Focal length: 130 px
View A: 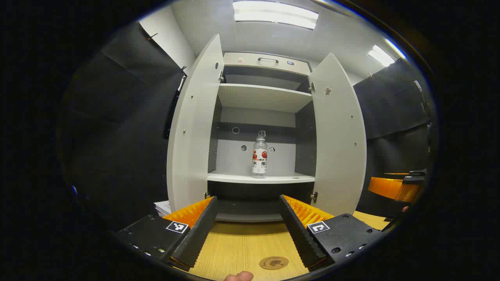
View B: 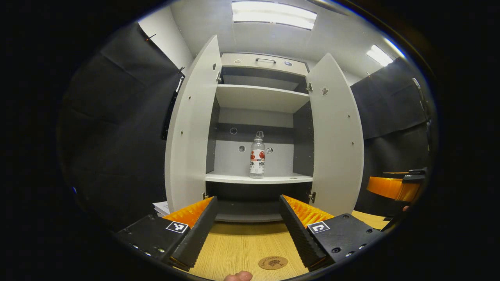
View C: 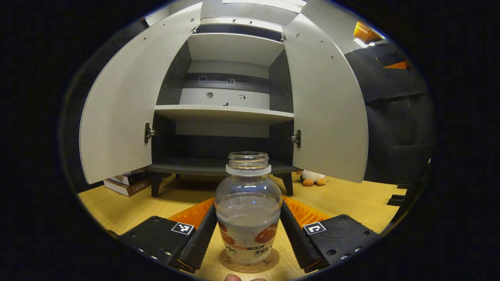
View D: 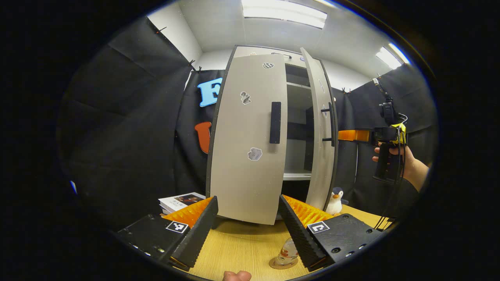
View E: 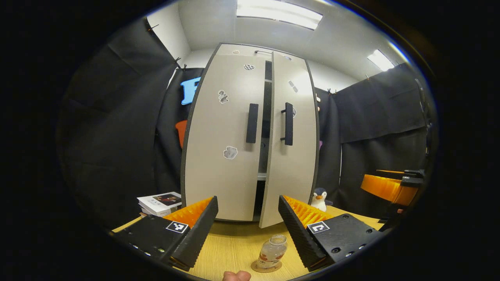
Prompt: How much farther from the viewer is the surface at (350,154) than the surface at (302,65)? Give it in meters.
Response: 0.495

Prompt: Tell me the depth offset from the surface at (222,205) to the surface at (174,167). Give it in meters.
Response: 0.485

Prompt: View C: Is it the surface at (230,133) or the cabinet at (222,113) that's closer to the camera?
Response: cabinet at (222,113)

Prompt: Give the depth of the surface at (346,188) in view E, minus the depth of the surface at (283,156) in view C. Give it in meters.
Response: 0.510

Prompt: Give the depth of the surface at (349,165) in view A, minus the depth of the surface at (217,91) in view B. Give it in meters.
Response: -0.259

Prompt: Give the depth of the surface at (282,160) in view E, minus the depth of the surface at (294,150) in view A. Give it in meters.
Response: -0.306

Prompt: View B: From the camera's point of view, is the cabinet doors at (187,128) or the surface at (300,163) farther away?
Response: surface at (300,163)

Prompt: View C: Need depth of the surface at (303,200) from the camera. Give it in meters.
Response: 0.365

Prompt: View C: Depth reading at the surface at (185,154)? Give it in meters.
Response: 0.551

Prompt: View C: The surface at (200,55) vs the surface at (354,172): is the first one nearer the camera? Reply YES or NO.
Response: NO

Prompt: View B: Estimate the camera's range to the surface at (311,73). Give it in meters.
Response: 0.469

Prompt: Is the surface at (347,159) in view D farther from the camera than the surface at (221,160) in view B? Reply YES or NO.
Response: YES

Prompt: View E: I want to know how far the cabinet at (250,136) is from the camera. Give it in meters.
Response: 0.415

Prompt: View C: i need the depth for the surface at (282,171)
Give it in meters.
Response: 0.373

